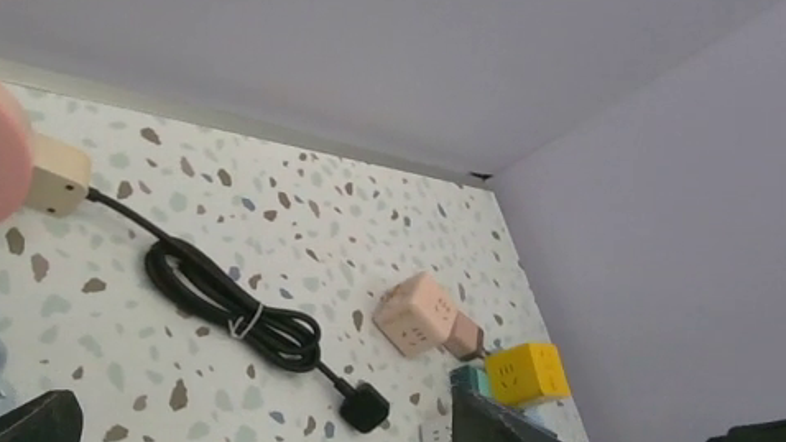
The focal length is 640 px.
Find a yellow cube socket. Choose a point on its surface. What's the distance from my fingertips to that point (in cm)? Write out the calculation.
Where the fingertips would meet: pixel (262, 402), depth ~ 14.8 cm
Yellow cube socket: pixel (527, 373), depth ~ 66.9 cm
Ahead = object depth - fingertip depth = 66.9 - 14.8 = 52.1 cm
Right of the fingertips ~ 24.7 cm
Down from the fingertips ~ 5.7 cm
Distance = sqrt(ahead**2 + right**2 + down**2) = sqrt(52.1**2 + 24.7**2 + 5.7**2) = 57.9 cm
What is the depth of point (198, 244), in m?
0.539
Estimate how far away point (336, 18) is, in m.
0.558
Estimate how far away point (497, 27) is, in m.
0.641
